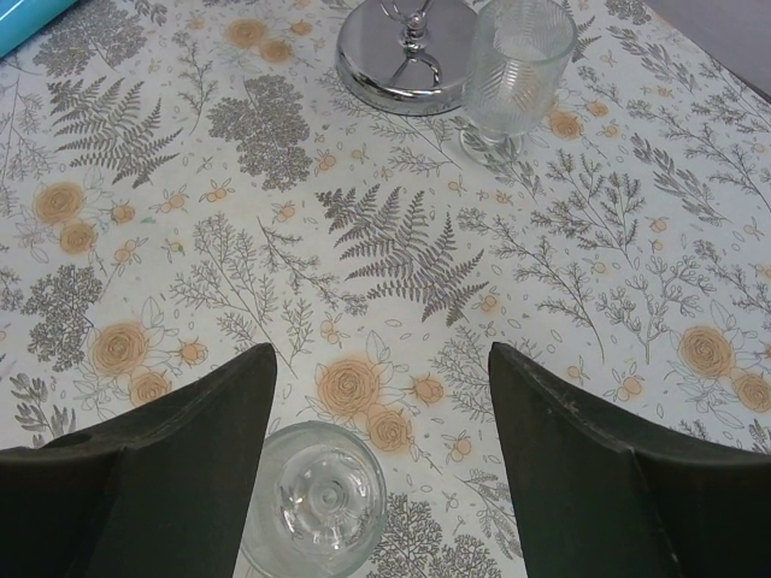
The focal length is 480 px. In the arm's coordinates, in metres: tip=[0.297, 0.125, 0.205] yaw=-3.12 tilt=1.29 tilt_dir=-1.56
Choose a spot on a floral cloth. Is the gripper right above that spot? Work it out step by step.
Floral cloth: pixel (207, 204)
Going straight down, the gripper lands at: (379, 435)
Error right in the picture: about -0.143 m
Error up in the picture: about 0.183 m
Picture right, in the arm's axes = (cos(yaw), sin(yaw)) = (cos(-3.12), sin(-3.12)) = (-1.000, -0.022)
Picture up, in the arm's axes = (-sin(yaw), cos(yaw)) = (0.022, -1.000)
Move = error right * picture right + error up * picture up = -0.143 * (-1.000, -0.022) + 0.183 * (0.022, -1.000) = (0.147, -0.180) m
Goal = tip + move = (0.297, 0.125) + (0.147, -0.180) = (0.444, -0.055) m
Distance to move = sqrt(0.147^2 + (-0.180)^2) = 0.232 m
Lined up (within 0.02 m)? 0.232 >= 0.02, so no
